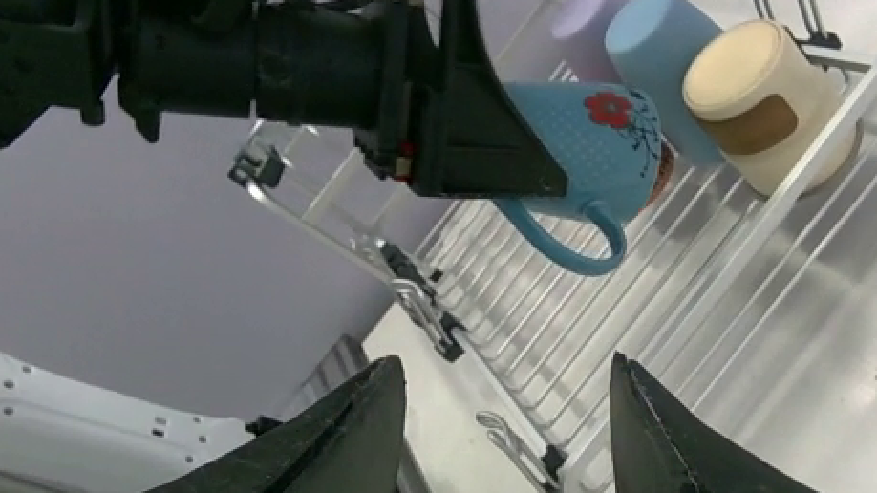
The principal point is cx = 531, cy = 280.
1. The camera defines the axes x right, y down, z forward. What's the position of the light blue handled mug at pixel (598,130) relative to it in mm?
(37, -81, 407)
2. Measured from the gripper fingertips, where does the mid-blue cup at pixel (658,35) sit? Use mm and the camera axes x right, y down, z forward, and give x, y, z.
(82, -166, 302)
